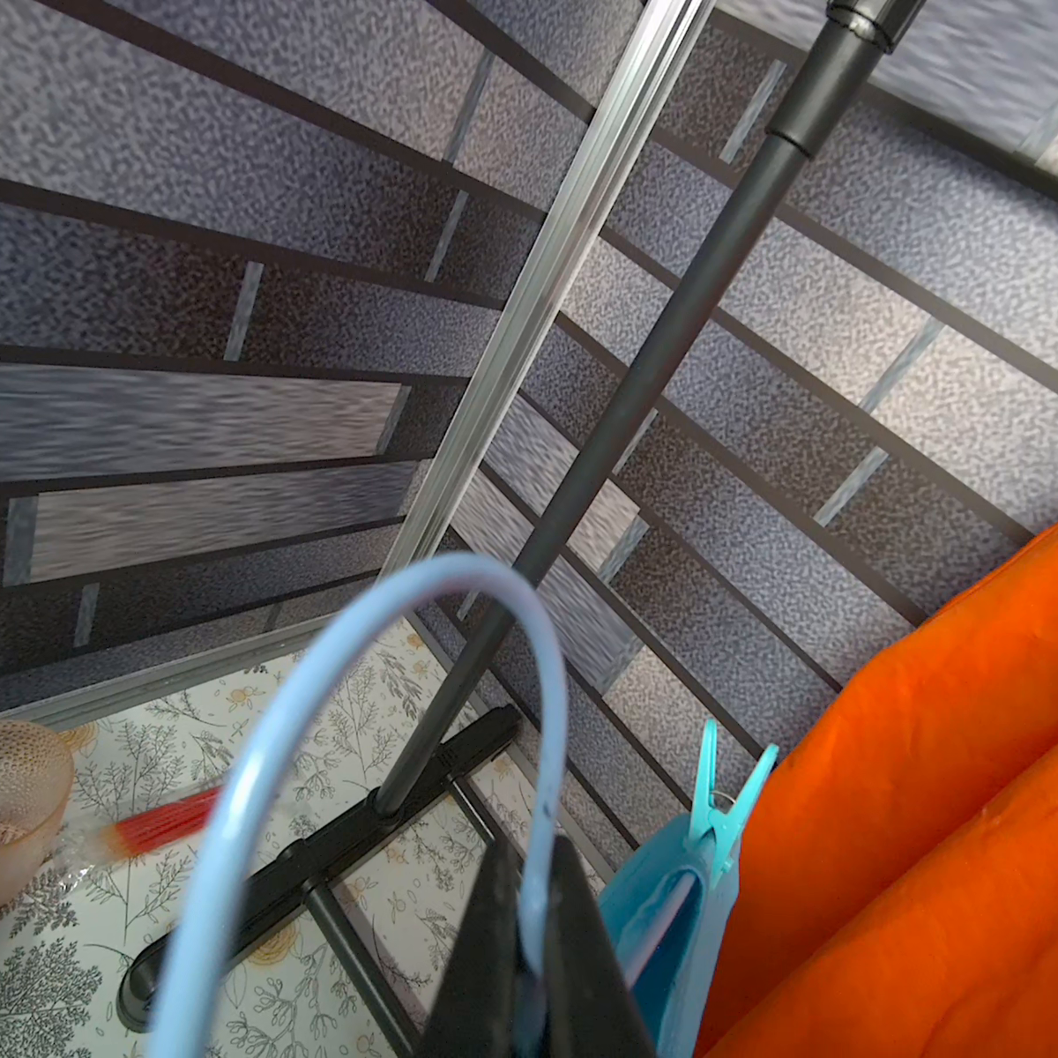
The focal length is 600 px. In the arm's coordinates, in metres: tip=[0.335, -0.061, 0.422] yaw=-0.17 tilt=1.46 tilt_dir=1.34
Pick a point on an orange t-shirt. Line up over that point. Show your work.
Orange t-shirt: pixel (1050, 846)
Where the gripper would land: (521, 862)
Offset right in the picture ~ 0.291 m
Offset up in the picture ~ 0.095 m
Picture right, in the arm's axes = (cos(yaw), sin(yaw)) = (cos(-0.17), sin(-0.17)) = (0.986, -0.169)
Picture up, in the arm's axes = (-sin(yaw), cos(yaw)) = (0.169, 0.986)
Move = offset right * picture right + offset up * picture up = 0.291 * (0.986, -0.169) + 0.095 * (0.169, 0.986) = (0.303, 0.044) m
Target = tip + move = (0.335, -0.061) + (0.303, 0.044) = (0.638, -0.017) m
Distance to move = sqrt(0.303**2 + 0.044**2) = 0.306 m
Lined up to begin with (within 0.02 m)? 0.306 >= 0.02, so no
